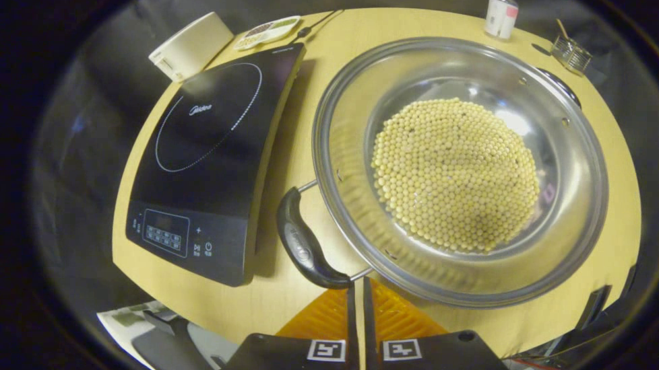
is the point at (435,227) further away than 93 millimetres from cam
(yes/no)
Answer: Yes.
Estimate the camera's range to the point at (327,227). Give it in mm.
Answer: The depth is 209 millimetres.
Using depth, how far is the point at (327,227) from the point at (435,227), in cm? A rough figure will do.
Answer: Approximately 10 centimetres.
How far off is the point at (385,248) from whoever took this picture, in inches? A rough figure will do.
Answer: It's roughly 6 inches from the lens.
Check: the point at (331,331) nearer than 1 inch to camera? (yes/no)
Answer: No.
